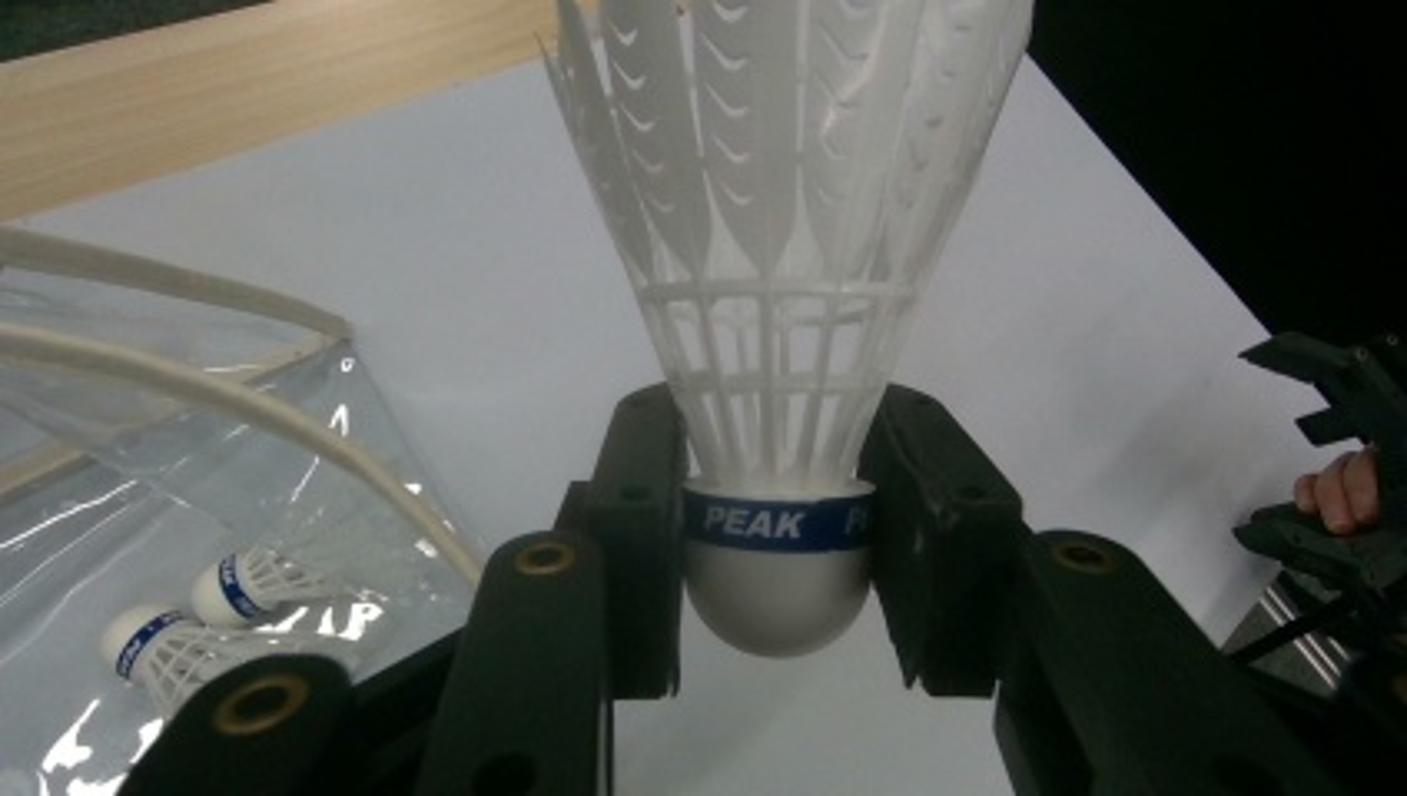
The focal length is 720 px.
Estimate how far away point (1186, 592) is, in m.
0.413
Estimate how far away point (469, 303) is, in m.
0.353
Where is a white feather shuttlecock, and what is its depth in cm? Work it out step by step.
Pixel: (257, 578)
Edges: (257, 550), (275, 610)
Size in pixels = sqrt((275 - 257)^2 + (610 - 550)^2) = 63 px
Actual size: about 2.4 cm
Distance = focal length * actual size / size in pixels = 720 * 2.4 / 63 = 27.4 cm
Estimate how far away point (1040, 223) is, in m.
0.482
